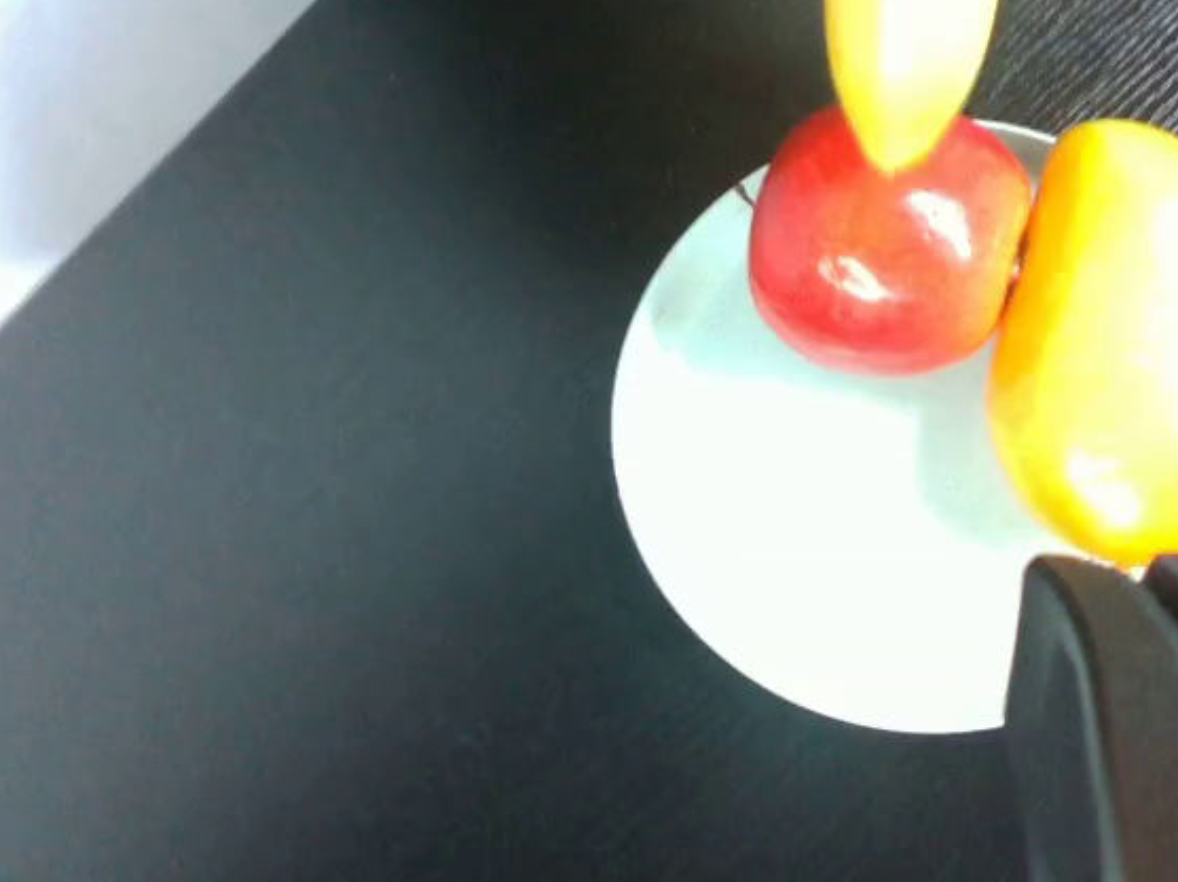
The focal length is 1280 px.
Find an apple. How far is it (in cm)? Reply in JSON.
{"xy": [887, 250], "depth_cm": 35.9}
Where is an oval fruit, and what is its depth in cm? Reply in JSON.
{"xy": [1128, 333], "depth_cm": 34.9}
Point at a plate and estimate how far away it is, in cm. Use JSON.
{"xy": [813, 565], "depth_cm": 40.6}
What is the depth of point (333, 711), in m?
0.448
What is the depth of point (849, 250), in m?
0.361
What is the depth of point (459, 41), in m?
0.504
